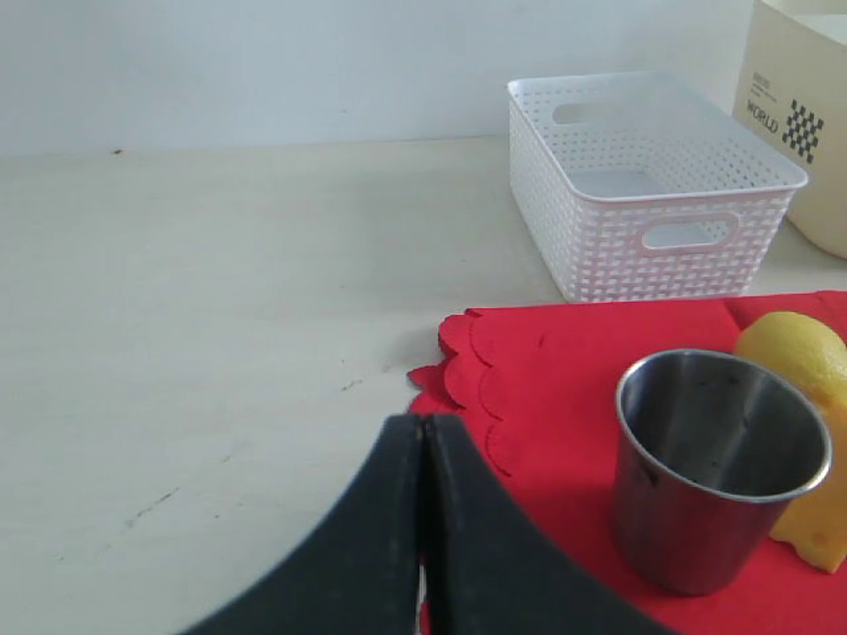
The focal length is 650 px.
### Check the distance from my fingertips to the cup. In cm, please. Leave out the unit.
22.6

